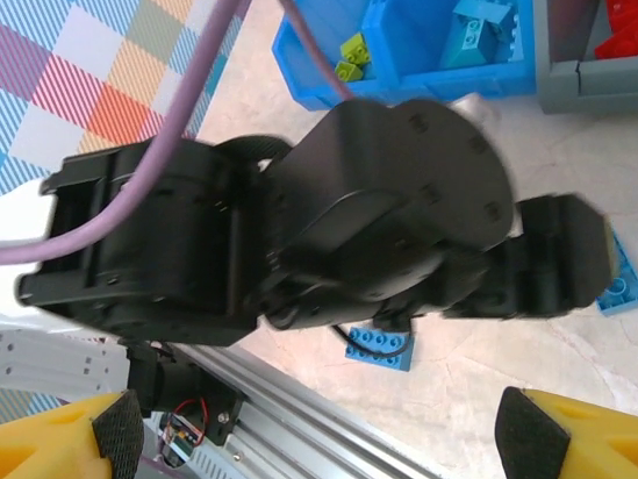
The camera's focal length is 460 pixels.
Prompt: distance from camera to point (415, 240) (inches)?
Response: 5.7 in

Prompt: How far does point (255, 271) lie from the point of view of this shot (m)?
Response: 0.177 m

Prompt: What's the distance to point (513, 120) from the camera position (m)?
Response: 0.442 m

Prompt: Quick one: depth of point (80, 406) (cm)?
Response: 8.3 cm

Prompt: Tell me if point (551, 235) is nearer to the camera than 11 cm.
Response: no

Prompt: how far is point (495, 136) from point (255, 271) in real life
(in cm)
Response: 35.4 cm

